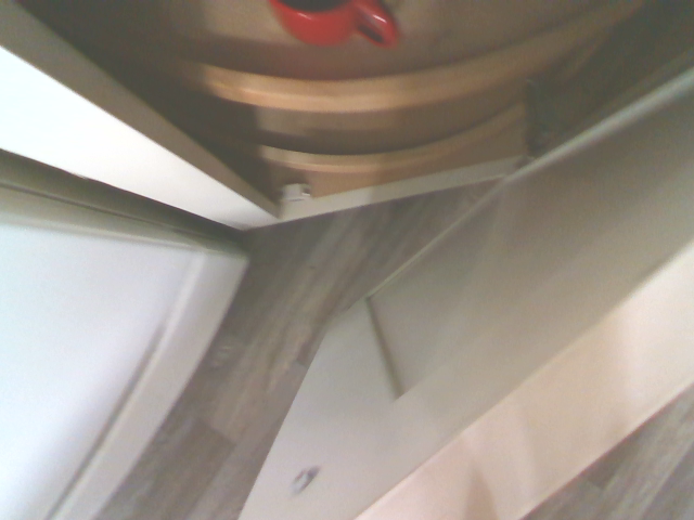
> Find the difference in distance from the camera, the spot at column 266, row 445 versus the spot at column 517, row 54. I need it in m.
0.465
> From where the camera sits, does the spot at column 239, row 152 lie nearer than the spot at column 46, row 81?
Nope.
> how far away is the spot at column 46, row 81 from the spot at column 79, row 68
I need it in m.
0.028
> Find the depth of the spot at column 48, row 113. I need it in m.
0.246
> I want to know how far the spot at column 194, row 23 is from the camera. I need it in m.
0.479
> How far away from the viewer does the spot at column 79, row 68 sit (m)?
0.246
